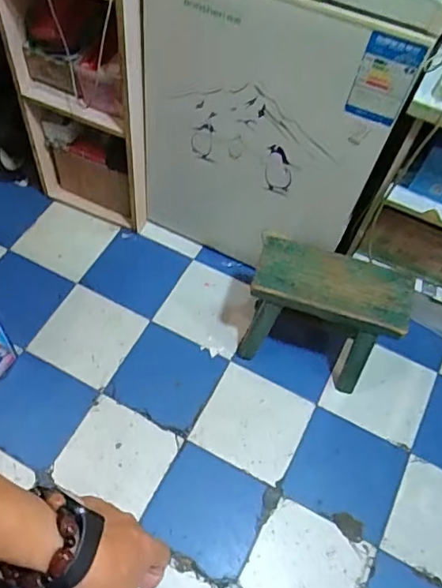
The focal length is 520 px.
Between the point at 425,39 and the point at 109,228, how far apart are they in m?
0.969

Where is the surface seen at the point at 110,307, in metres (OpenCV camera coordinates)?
(-0.307, 0.038, 1.413)

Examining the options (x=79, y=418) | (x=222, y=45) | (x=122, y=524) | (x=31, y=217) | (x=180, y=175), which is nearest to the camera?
(x=122, y=524)

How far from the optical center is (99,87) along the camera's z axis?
3.900 feet

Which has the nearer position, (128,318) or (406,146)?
(406,146)

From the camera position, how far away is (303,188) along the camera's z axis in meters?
1.278

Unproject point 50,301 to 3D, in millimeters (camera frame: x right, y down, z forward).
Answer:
(-474, 21, 1406)

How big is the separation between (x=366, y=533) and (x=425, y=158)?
84.6cm

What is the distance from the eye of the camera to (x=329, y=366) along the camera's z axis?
55.51 inches

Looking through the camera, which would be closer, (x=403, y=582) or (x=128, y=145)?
(x=403, y=582)

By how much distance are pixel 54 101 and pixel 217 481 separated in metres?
1.018

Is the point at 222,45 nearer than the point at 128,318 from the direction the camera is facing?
Yes

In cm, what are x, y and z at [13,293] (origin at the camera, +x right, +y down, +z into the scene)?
(-57.6, -0.1, 140.1)

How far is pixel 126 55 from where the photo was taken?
1.145 meters

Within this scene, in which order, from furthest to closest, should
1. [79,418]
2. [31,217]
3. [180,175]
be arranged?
[31,217], [180,175], [79,418]

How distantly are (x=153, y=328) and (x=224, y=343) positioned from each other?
0.194 m

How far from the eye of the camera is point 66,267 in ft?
4.904

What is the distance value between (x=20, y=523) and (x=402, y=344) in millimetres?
1318

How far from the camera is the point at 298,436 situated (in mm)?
1293

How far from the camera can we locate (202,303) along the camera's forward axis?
1.472m

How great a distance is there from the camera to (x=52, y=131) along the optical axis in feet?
4.638

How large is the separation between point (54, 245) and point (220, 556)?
0.957 m

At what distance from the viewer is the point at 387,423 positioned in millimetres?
1351
